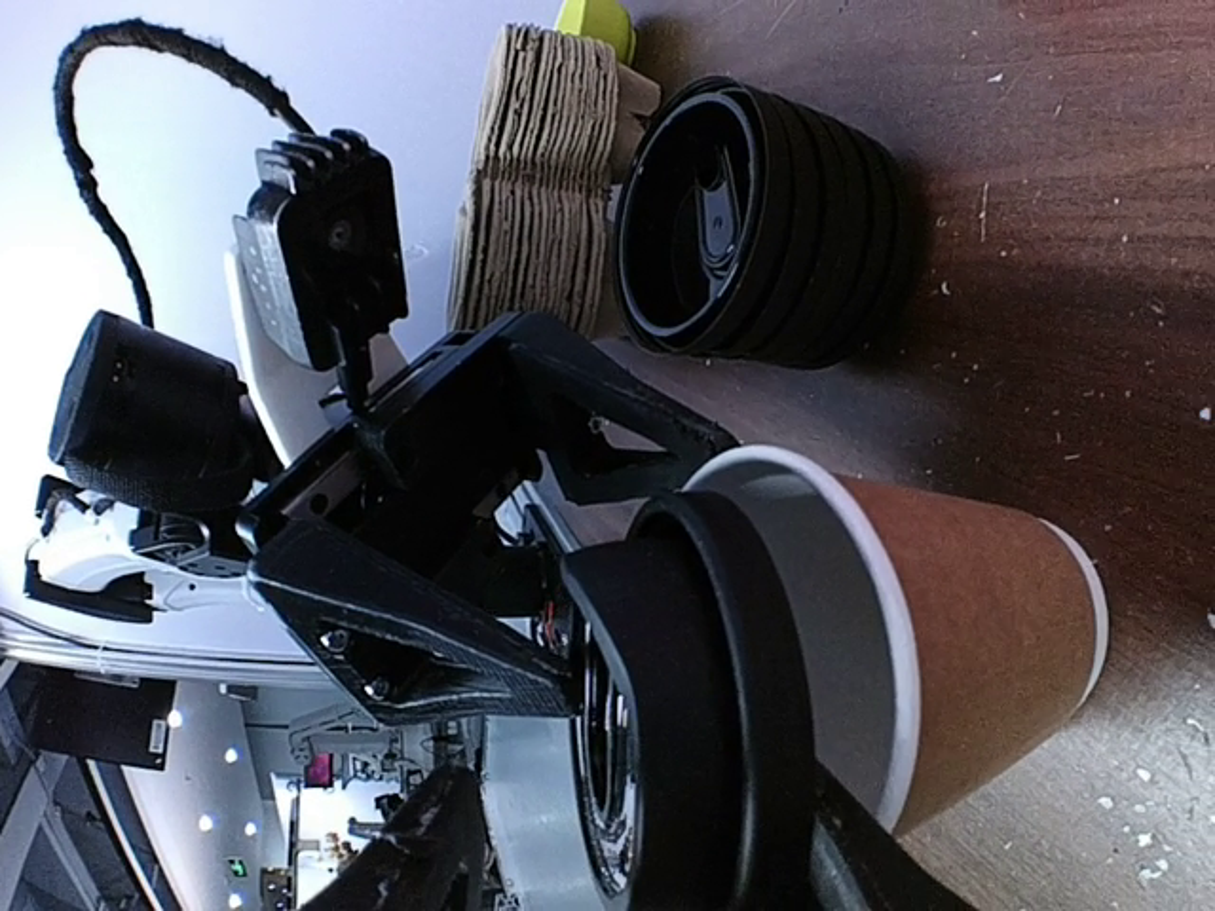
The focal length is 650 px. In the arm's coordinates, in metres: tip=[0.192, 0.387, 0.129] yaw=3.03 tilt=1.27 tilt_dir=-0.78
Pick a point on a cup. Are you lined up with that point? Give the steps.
Cup: at (952, 615)
Going straight down, the gripper lands at: (1052, 690)
Error right in the image: about 0.025 m, after correcting for the viewing angle (in raw pixels, the point is left of the landing spot)
Error up in the image: about 0.027 m
Image right, in the arm's axes = (cos(yaw), sin(yaw)) = (cos(3.03), sin(3.03)) = (-0.994, 0.111)
Image up, in the arm's axes = (-sin(yaw), cos(yaw)) = (-0.111, -0.994)
Move = error right * image right + error up * image up = 0.025 * (-0.994, 0.111) + 0.027 * (-0.111, -0.994) = (-0.028, -0.024) m
New position = tip + move = (0.192, 0.387) + (-0.028, -0.024) = (0.164, 0.363) m
Length of the move = sqrt((-0.028)^2 + (-0.024)^2) = 0.037 m
Lined up (within 0.02 m)? 0.037 >= 0.02, so no
